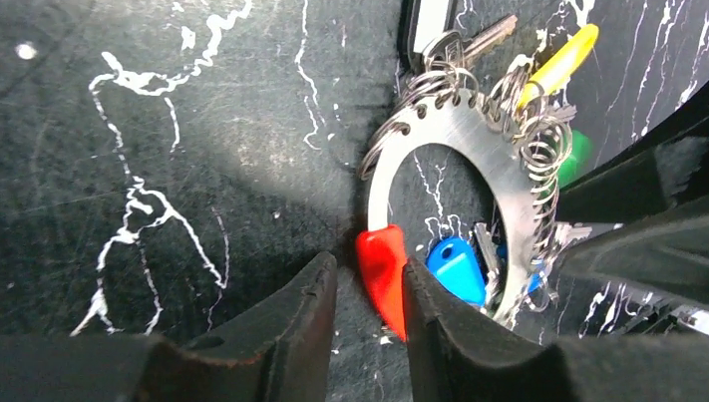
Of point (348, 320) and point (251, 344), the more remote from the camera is point (348, 320).
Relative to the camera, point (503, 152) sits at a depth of 18 cm.
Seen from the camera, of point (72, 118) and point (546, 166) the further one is point (546, 166).
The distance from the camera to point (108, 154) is 10 cm.
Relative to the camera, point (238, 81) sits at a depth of 11 cm.
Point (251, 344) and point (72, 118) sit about 7 cm from each other.
